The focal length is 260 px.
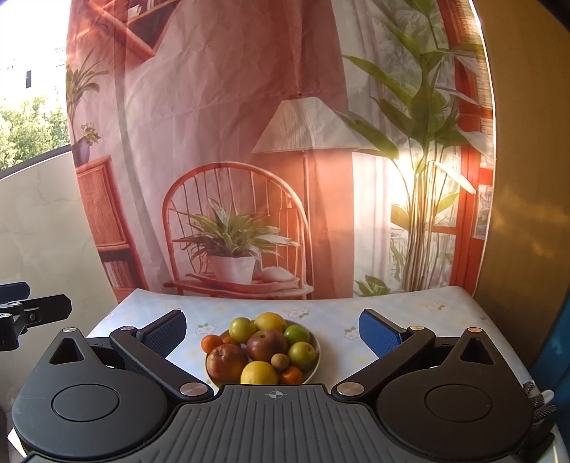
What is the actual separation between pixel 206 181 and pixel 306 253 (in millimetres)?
308

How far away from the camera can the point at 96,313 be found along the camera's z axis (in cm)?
98.6

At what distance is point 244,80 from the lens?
51.0 centimetres

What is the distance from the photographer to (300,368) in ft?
1.261

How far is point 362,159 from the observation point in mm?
549

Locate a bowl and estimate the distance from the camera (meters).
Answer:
[317,360], 0.395 meters

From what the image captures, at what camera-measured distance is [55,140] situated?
1.070m

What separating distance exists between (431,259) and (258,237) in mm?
457

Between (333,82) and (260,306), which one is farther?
(260,306)

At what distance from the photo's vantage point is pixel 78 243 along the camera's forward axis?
2.917 feet

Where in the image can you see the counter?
(409, 321)

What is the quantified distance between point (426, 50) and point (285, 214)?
53.9 centimetres

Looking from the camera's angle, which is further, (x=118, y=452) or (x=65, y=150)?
(x=65, y=150)

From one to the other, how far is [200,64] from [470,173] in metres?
0.702

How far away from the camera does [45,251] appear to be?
78.5cm

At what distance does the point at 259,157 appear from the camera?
22.92 inches

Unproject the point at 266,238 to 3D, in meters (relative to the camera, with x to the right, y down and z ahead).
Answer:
(-0.017, -0.024, 0.664)

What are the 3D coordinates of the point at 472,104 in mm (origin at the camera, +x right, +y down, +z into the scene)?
(470, -337, 424)
